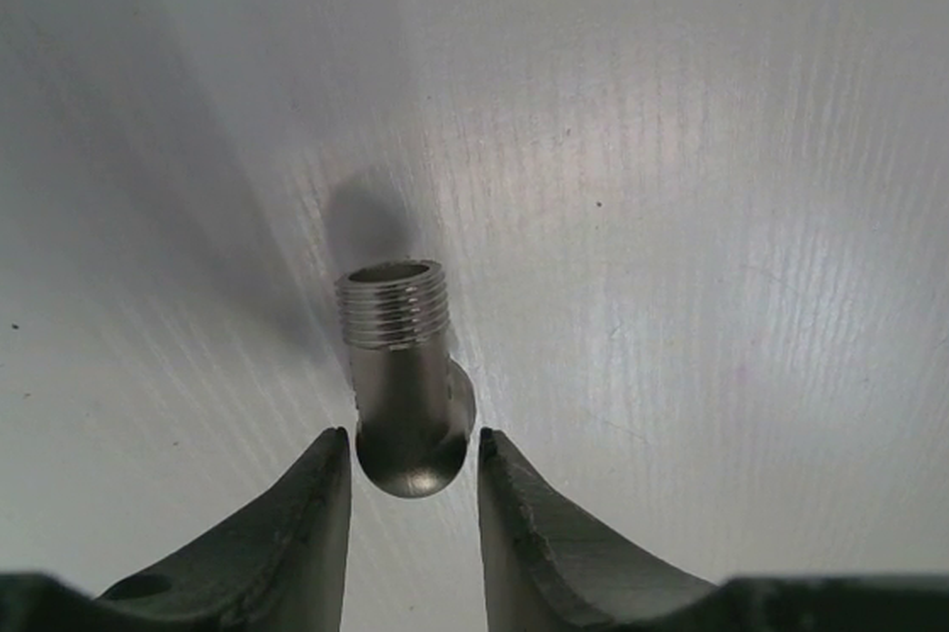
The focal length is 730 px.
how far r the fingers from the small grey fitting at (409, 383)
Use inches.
It measures 0.8 inches.
